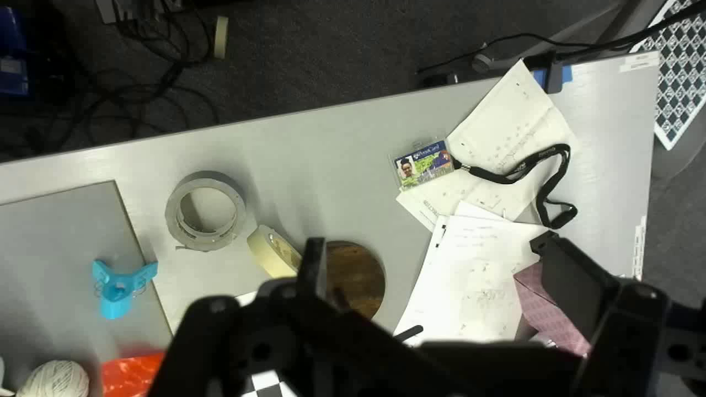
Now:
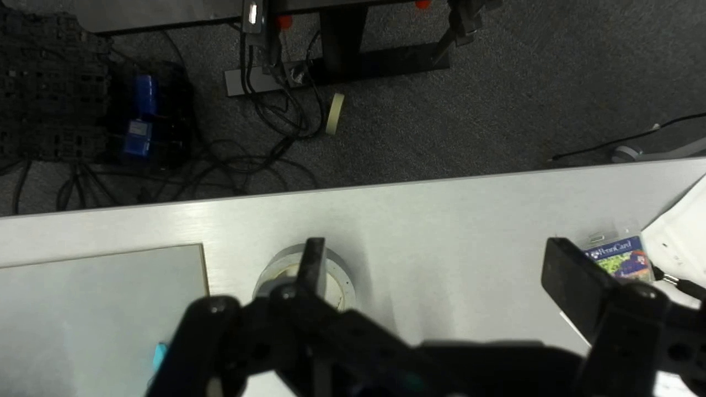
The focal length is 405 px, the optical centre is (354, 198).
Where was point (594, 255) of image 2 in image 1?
[416, 156]
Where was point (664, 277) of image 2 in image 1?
[461, 166]
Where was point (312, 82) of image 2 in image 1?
[193, 5]
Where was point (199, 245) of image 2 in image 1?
[112, 181]
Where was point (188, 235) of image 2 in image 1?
[101, 175]
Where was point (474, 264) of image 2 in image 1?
[334, 172]
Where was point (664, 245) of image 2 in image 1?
[462, 144]
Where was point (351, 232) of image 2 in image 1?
[237, 159]
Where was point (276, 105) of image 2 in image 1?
[158, 30]
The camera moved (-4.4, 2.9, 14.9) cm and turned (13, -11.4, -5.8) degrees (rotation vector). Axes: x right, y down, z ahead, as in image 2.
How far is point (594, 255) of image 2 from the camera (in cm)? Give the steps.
Match in image 1: (416, 156)
Lens distortion: small
Without the rotation = (416, 156) rotated by (-13, 11.4, 5.8) degrees = (502, 260)
Parallax in x = 502 − 594 = -92 px
Pixels from centre = 502 − 354 = 148 px
Depth = (focal length × move right − pixels from centre × move ahead) ÷ parallax = (405 × (-4.4) − 148 × 14.9) ÷ (-92) = (-1782 − 2205.2) ÷ (-92) = -3987.2 ÷ (-92) = 43.3 cm
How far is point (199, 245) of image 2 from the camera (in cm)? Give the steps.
Match in image 1: (112, 181)
Lens distortion: small
Without the rotation = (112, 181) rotated by (-13, 11.4, 5.8) degrees = (207, 252)
Parallax in x = 207 − 199 = 8 px, too small to triangulate
Depth by eye ≈ 43.1 cm
